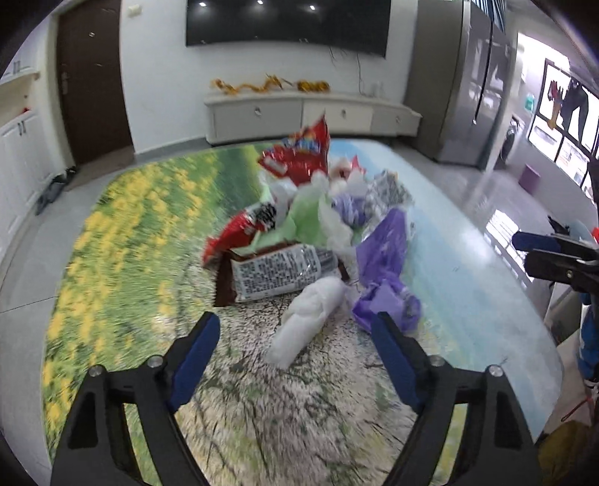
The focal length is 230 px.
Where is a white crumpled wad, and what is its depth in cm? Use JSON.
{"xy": [309, 318], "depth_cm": 15.4}
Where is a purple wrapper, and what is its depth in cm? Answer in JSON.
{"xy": [386, 269], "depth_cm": 16.3}
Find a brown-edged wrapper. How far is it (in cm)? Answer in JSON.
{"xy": [279, 273], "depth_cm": 16.8}
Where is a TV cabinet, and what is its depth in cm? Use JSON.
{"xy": [311, 112], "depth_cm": 137.7}
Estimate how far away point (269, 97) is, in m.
1.201
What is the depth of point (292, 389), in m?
0.135
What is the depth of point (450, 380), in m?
0.055
